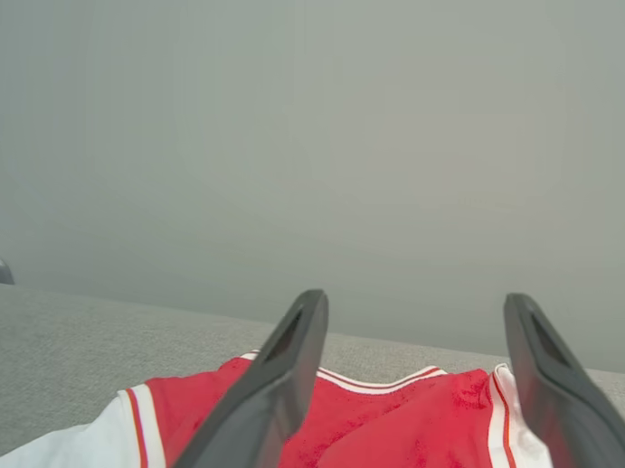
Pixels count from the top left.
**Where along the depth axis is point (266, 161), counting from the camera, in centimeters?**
60.1 cm or so.

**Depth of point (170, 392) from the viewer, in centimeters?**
The depth is 31.0 cm.

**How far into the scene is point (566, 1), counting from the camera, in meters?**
About 0.423 m.

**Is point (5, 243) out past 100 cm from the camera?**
no

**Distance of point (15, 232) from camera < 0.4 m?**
no

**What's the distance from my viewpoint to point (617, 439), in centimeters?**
Somewhere near 5.8 cm.

